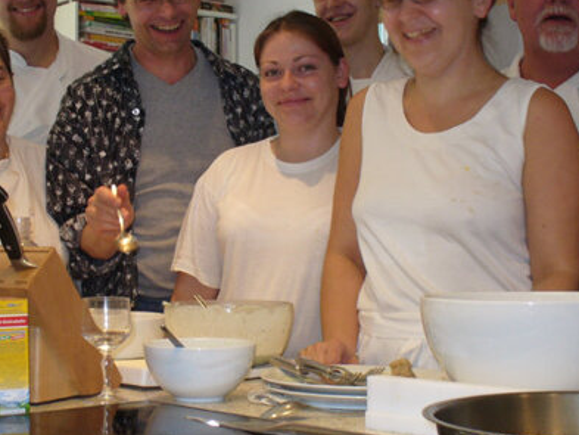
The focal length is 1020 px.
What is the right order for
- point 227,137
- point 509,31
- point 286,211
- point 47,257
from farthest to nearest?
point 509,31 → point 227,137 → point 286,211 → point 47,257

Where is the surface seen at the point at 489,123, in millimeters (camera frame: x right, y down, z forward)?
(374, -176, 1935)

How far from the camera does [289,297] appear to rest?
2.26m

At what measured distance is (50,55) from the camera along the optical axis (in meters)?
3.37

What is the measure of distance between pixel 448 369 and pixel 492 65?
1149 mm

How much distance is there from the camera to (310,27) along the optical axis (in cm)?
243

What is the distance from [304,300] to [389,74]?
3.26 ft

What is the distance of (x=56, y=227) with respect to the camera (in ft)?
9.14

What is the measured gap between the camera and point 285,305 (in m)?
1.68

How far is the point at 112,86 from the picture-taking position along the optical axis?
267 centimetres

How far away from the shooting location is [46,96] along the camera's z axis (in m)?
3.31

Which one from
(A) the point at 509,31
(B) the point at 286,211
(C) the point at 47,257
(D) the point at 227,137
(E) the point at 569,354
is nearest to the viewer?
(E) the point at 569,354

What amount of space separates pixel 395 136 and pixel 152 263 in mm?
864

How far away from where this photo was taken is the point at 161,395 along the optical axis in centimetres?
148

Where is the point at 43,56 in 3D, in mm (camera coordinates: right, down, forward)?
(-820, -536, 3350)

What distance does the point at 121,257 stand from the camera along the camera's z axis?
2.54 metres

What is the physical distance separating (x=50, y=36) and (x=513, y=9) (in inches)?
60.4

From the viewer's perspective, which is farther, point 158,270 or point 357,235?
point 158,270

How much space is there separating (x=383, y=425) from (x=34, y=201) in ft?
5.96

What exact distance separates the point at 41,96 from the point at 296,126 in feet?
4.03

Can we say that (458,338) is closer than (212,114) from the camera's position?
Yes

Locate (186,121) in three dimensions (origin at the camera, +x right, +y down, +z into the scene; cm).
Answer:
(-28, -26, 273)

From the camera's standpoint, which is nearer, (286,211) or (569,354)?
(569,354)
